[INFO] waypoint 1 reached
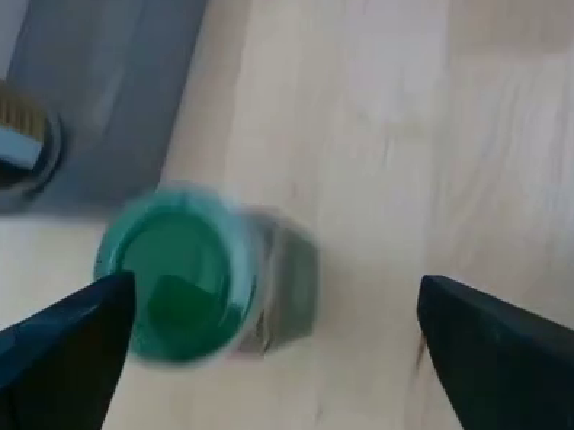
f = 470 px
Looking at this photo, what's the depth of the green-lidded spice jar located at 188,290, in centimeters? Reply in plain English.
Around 11 cm.
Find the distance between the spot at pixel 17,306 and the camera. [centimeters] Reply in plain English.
24 cm, roughly.
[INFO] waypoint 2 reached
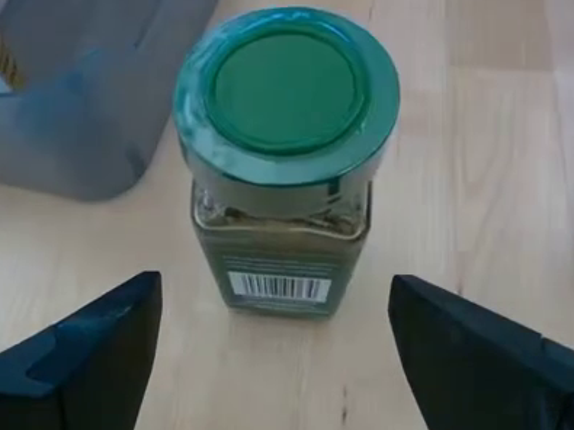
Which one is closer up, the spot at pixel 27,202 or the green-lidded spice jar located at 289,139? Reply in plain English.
The nearer one is the green-lidded spice jar located at 289,139.
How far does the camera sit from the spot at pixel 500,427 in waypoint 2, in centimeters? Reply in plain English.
It's roughly 7 cm from the lens.
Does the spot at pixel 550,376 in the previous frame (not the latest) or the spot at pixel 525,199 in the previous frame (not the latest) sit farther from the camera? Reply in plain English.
The spot at pixel 525,199 in the previous frame (not the latest) is more distant.
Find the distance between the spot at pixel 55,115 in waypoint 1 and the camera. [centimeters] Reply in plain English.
Its depth is about 24 cm.
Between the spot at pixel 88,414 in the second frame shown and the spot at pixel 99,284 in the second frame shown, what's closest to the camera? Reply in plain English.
The spot at pixel 88,414 in the second frame shown is nearer the lens.
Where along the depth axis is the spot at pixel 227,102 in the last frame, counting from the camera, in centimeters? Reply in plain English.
Roughly 9 cm from the viewpoint.
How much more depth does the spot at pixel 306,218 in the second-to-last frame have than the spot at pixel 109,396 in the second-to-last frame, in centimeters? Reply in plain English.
Something like 12 cm.
